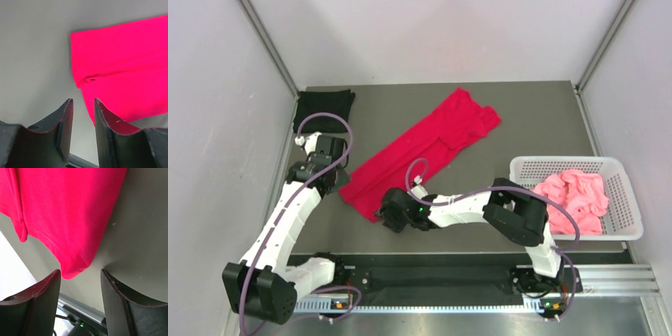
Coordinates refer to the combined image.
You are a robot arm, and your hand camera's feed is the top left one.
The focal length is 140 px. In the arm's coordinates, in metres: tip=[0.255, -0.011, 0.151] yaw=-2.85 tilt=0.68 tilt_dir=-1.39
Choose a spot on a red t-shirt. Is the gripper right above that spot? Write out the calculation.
Red t-shirt: at (136, 70)
Going straight down, the gripper lands at: (78, 81)
Offset right in the image ≈ 0.121 m
Offset up in the image ≈ 0.020 m
Image right, in the arm's axes = (cos(yaw), sin(yaw)) = (cos(-2.85), sin(-2.85)) = (-0.958, -0.287)
Image up, in the arm's axes = (-sin(yaw), cos(yaw)) = (0.287, -0.958)
Move = offset right × image right + offset up × image up = 0.121 × (-0.958, -0.287) + 0.020 × (0.287, -0.958) = (-0.110, -0.054) m
Target = tip + move = (0.255, -0.011) + (-0.110, -0.054) = (0.145, -0.065) m
Length of the move = √((-0.110)² + (-0.054)²) = 0.123 m
Lined up (within 0.02 m)? 0.123 ≥ 0.02, so no
